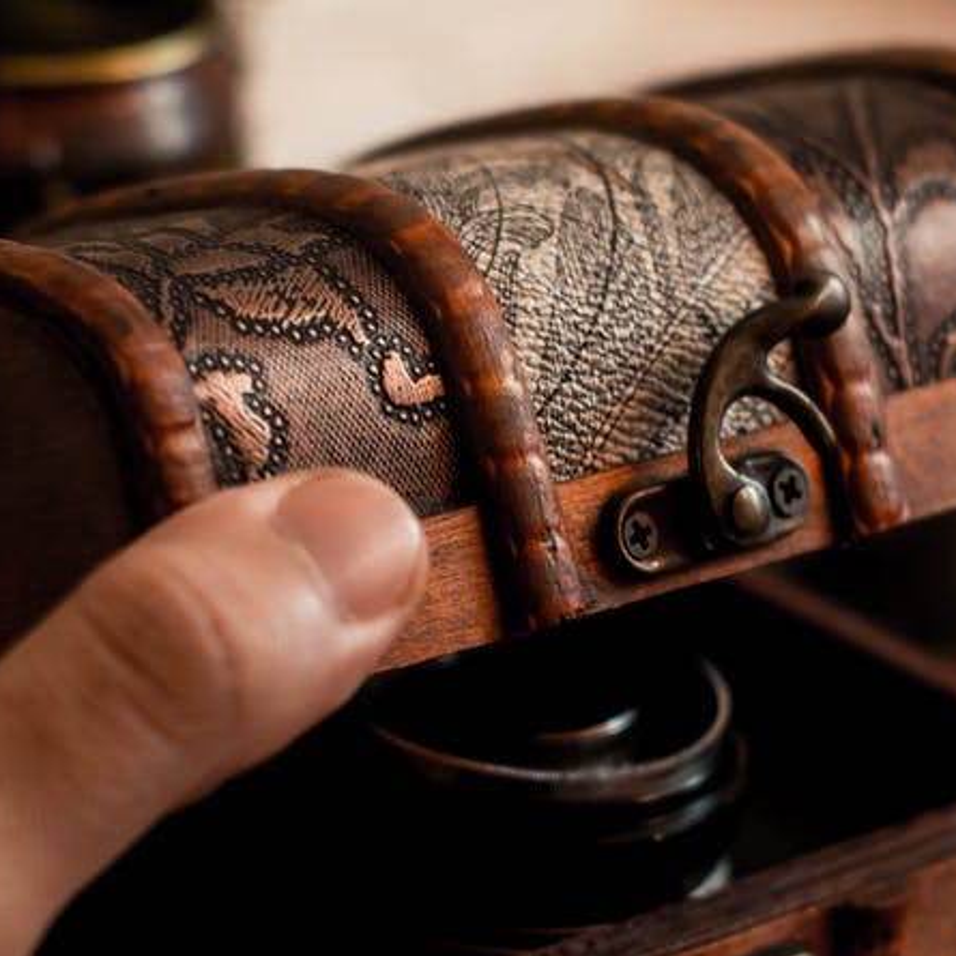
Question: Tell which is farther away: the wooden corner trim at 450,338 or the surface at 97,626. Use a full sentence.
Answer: Comparing the surface at 97,626 and the wooden corner trim at 450,338, the more distant object is the wooden corner trim at 450,338.

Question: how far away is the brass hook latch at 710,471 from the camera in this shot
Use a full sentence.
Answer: Seen from the camera, the brass hook latch at 710,471 lies at a depth of 0.42 meters.

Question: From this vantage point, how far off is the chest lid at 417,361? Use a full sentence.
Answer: The distance from the camera to the chest lid at 417,361 is 0.41 meters.

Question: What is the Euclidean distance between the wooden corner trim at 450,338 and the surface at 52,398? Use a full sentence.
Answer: The Euclidean distance from the wooden corner trim at 450,338 to the surface at 52,398 measures 0.04 meters.

